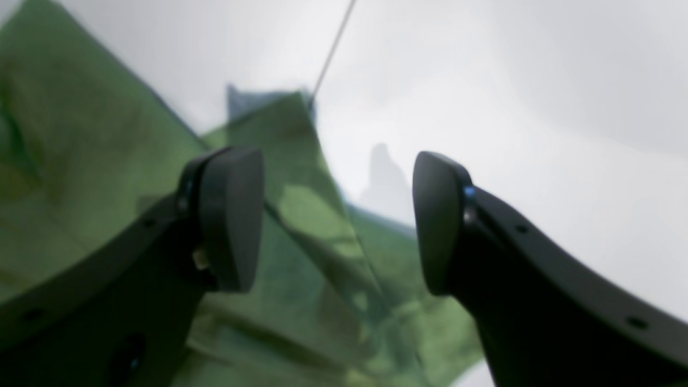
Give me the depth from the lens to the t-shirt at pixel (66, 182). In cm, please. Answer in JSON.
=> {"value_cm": 13.7}
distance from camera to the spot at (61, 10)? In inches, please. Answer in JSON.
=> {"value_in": 4.7}
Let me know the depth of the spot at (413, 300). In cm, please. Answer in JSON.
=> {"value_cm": 18.1}
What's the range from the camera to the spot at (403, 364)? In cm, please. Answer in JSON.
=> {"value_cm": 18.9}
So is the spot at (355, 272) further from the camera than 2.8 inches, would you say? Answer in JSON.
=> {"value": true}
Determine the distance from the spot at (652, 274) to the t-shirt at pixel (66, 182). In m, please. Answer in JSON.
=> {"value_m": 0.300}
